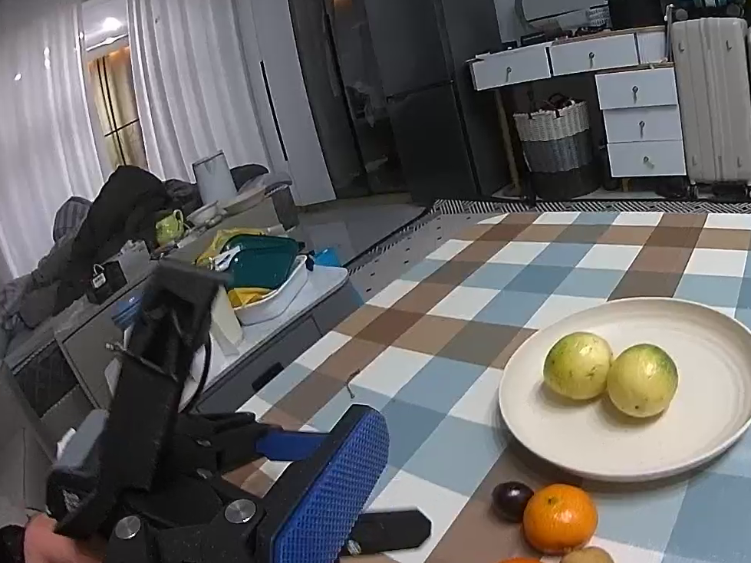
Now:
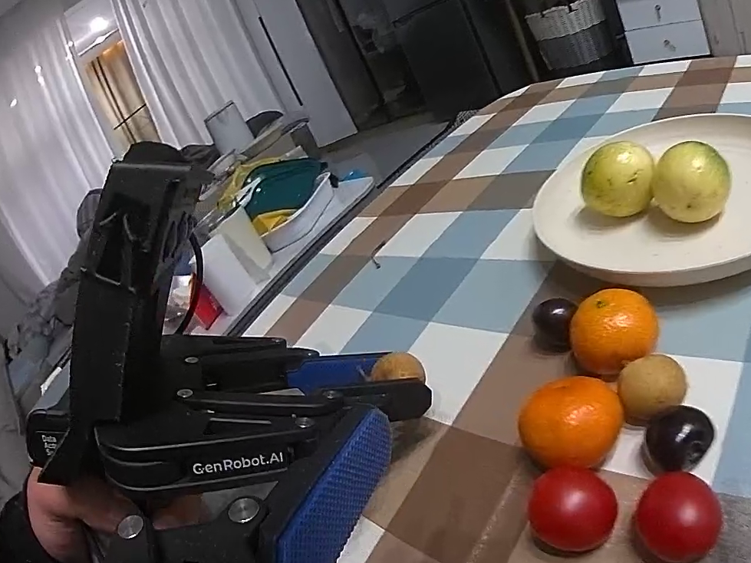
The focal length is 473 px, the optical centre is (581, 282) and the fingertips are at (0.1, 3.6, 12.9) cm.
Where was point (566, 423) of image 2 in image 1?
out of view
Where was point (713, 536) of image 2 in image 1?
out of view
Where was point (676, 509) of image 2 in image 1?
out of view
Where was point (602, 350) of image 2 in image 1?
[549, 538]
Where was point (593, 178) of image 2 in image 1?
[556, 367]
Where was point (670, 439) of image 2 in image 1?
out of view
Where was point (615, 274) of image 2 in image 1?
[566, 468]
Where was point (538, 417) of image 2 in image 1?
out of view
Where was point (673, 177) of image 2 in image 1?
[626, 380]
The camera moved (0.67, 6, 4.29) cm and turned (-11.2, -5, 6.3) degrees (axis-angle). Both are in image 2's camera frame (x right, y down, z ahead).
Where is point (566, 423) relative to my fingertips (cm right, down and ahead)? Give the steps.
In image 1: out of view, so can't triangulate
Depth by eye ≈ 16.7 cm
Right of the camera = (x − centre x) × depth ÷ focal length = (566 − 581) × 16.7 ÷ 473 = -0.5 cm
Down from the camera = (y − centre y) × depth ÷ focal length = (423 − 282) × 16.7 ÷ 473 = 5.0 cm
From the fingertips = (right, down, depth) − fingertips = (-0.5, 5.0, 16.7) − (0.1, 3.6, 12.9) = (-0.6, 1.4, 3.8) cm
Between the fingers? no
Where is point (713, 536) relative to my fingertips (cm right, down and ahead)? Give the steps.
In image 1: out of view, so can't triangulate
Depth by eye ≈ 13.3 cm
Right of the camera ≈ 4.3 cm
Down from the camera ≈ 8.2 cm
From the fingertips = (right, down, depth) − fingertips = (4.3, 8.2, 13.3) − (0.1, 3.6, 12.9) = (4.2, 4.6, 0.4) cm
Between the fingers? no
